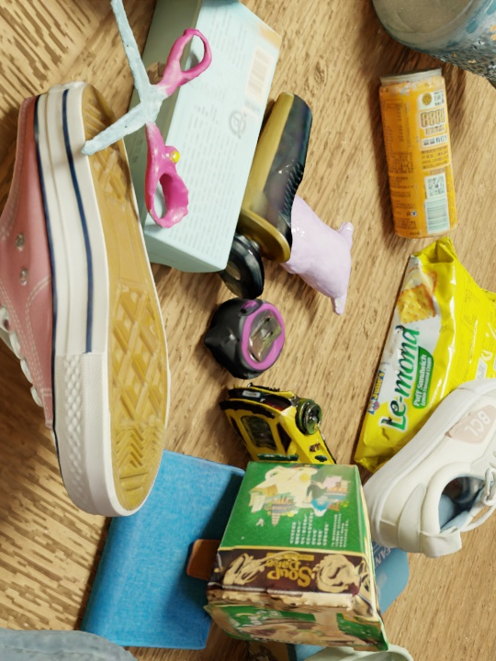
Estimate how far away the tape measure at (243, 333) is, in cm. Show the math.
Opposite edges: (202, 338), (285, 338)
True span ≈ 6.0 cm
Apparent span = 285 - 202 = 83 px
Focal length ≈ 840 px
Distance = focal length * true span / apparent span = 840 * 6.0 / 83 = 60.7 cm
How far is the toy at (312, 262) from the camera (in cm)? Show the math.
Opposite edges: (297, 195), (343, 313)
True span ≈ 10.1 cm
Apparent span = sqrt((343 - 297)^2 + (313 - 195)^2) = 127 px
Distance = focal length * true span / apparent span = 840 * 10.1 / 127 = 66.8 cm
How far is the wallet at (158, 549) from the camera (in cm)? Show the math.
Opposite edges: (187, 454), (139, 647)
True span ≈ 13.7 cm
Apparent span = sqrt((187 - 139)^2 + (647 - 454)^2) = 199 px
Distance = focal length * true span / apparent span = 840 * 13.7 / 199 = 57.8 cm
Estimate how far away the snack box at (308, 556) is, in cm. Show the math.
Opposite edges: (297, 464), (297, 644)
True span ≈ 12.6 cm
Apparent span = 644 - 464 = 180 px
Distance = focal length * true span / apparent span = 840 * 12.6 / 180 = 58.8 cm
